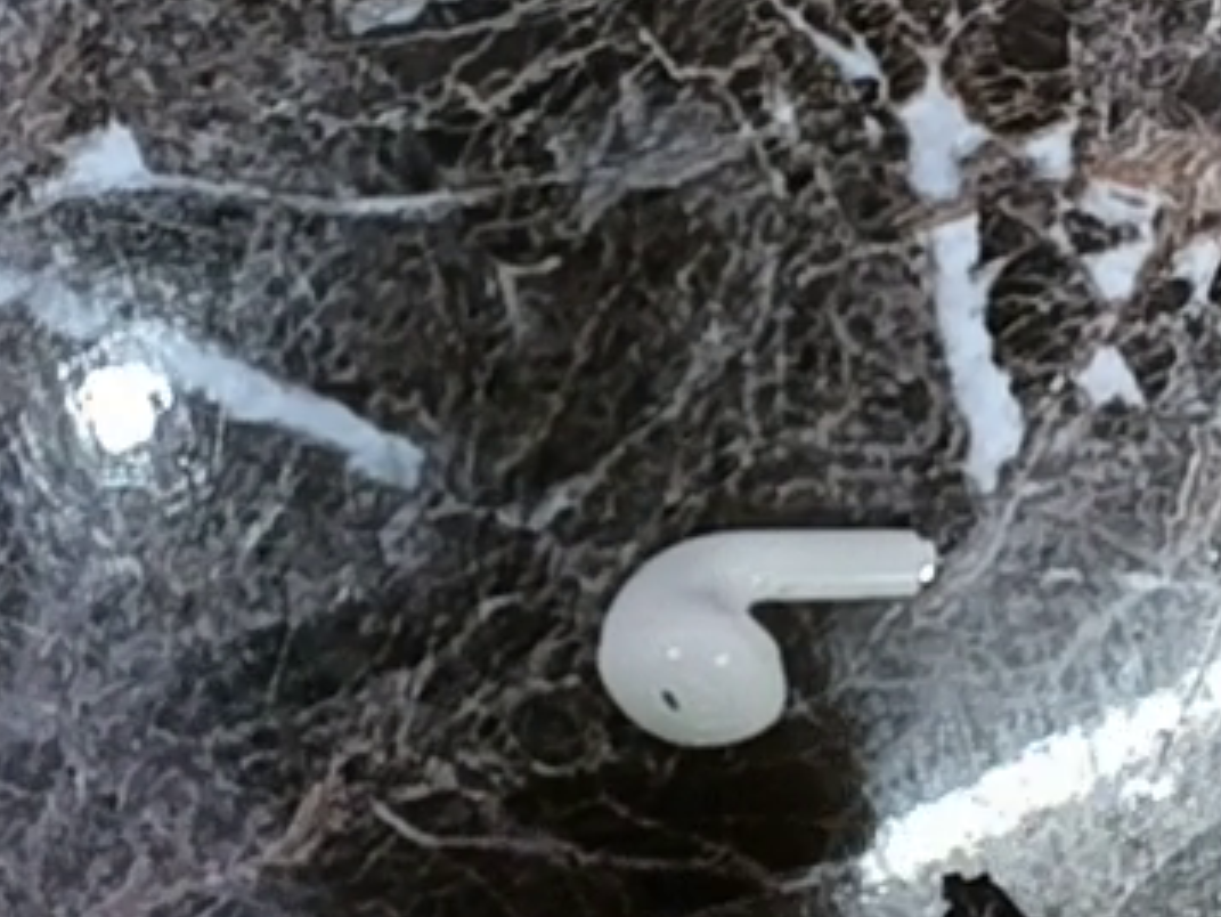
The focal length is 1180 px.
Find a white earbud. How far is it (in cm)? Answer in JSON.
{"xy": [692, 668], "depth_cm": 9.7}
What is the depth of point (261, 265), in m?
0.102
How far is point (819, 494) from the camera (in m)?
0.108
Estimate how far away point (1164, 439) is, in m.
0.112
